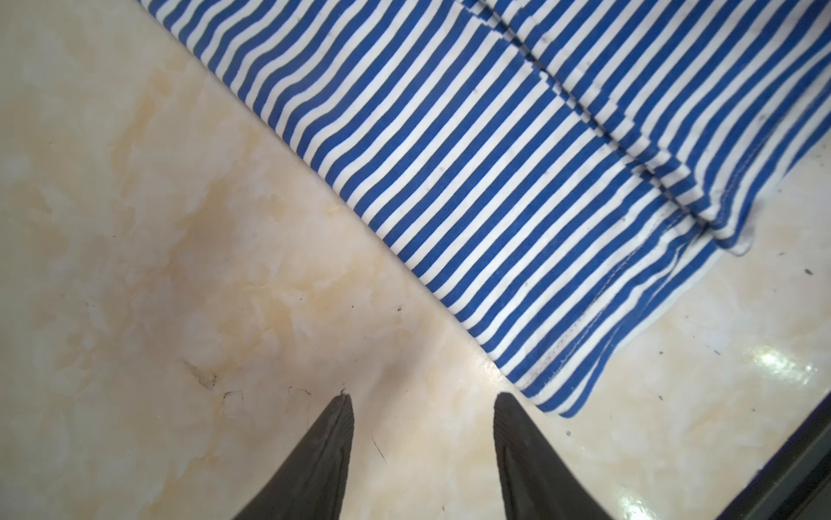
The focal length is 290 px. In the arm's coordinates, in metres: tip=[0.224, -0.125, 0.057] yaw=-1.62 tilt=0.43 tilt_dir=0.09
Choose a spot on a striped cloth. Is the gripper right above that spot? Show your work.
Striped cloth: at (558, 148)
Where the gripper would land: (421, 356)
Gap right in the image ≈ 0.065 m
Gap up in the image ≈ 0.094 m
Image right, in the arm's axes = (cos(yaw), sin(yaw)) = (cos(-1.62), sin(-1.62)) = (-0.049, -0.999)
Image up, in the arm's axes = (-sin(yaw), cos(yaw)) = (0.999, -0.049)
Move = gap right × image right + gap up × image up = 0.065 × (-0.049, -0.999) + 0.094 × (0.999, -0.049) = (0.091, -0.070) m
Target = tip + move = (0.224, -0.125) + (0.091, -0.070) = (0.315, -0.195) m
Length of the move = √(0.091² + (-0.070)²) = 0.115 m
Lined up (within 0.02 m)? 0.115 ≥ 0.02, so no
